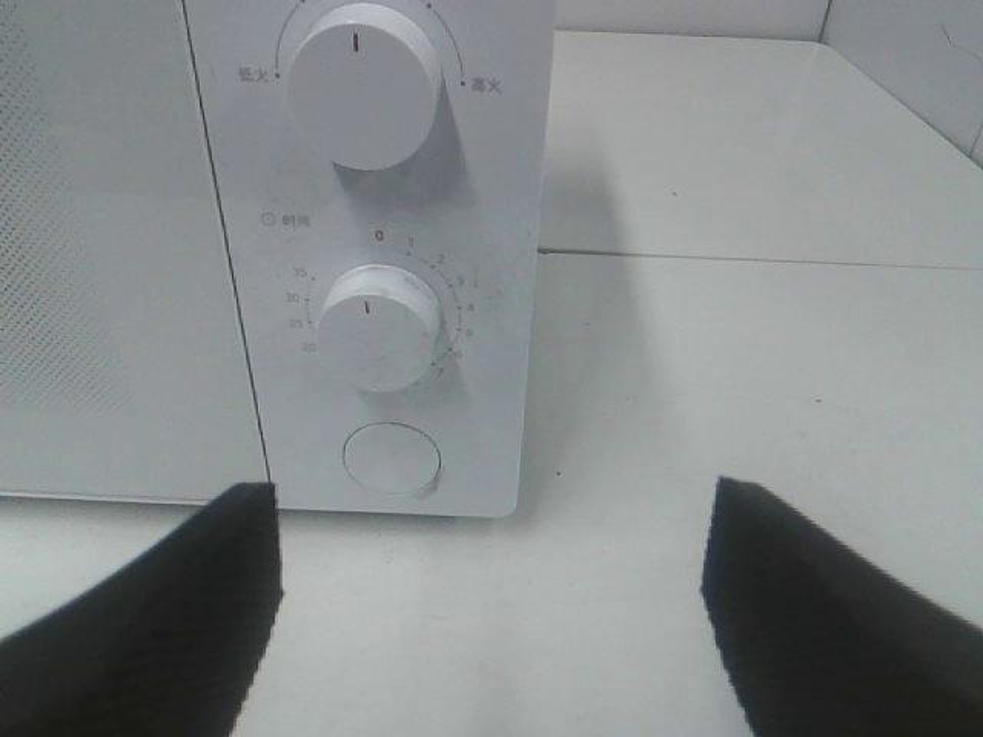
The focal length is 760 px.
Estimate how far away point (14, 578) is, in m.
0.284
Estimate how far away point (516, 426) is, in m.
0.268
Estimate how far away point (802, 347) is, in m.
0.429
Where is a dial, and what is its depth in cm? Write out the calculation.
Position in the image: (366, 77)
Edges: (290, 67), (436, 104)
Apparent size = sqrt((436 - 290)^2 + (104 - 67)^2) = 151 px
Physical size ≈ 3.6 cm
Distance from the camera = focal length * physical size / apparent size = 760 * 3.6 / 151 = 18.1 cm
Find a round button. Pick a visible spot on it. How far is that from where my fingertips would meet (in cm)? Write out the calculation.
Where the fingertips would meet: at (492, 537), depth ≈ 12.0 cm
Round button: at (393, 459), depth ≈ 27.7 cm
Forward = object depth - fingertip depth = 27.7 - 12.0 = 15.7 cm
Right of the fingertips ≈ -3.5 cm
Down from the fingertips ≈ 1.3 cm
Distance = sqrt(forward^2 + right^2 + down^2) = sqrt(15.7^2 + (-3.5)^2 + 1.3^2) = 16.1 cm
